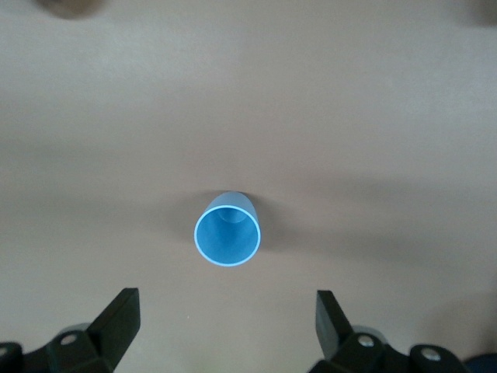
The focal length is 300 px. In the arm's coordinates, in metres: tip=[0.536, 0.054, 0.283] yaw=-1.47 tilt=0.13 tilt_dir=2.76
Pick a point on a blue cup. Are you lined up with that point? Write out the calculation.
Blue cup: at (227, 235)
Where the gripper would land: (252, 182)
Offset right in the image ~ -0.036 m
Offset up in the image ~ -0.068 m
Image right, in the arm's axes = (cos(yaw), sin(yaw)) = (cos(-1.47), sin(-1.47)) = (0.101, -0.995)
Image up, in the arm's axes = (-sin(yaw), cos(yaw)) = (0.995, 0.101)
Move = offset right * image right + offset up * image up = -0.036 * (0.101, -0.995) + (-0.068) * (0.995, 0.101) = (-0.071, 0.029) m
Goal = tip + move = (0.536, 0.054) + (-0.071, 0.029) = (0.465, 0.083) m
Distance to move = sqrt((-0.071)**2 + 0.029**2) = 0.077 m
Lined up (within 0.02 m)? 0.077 >= 0.02, so no
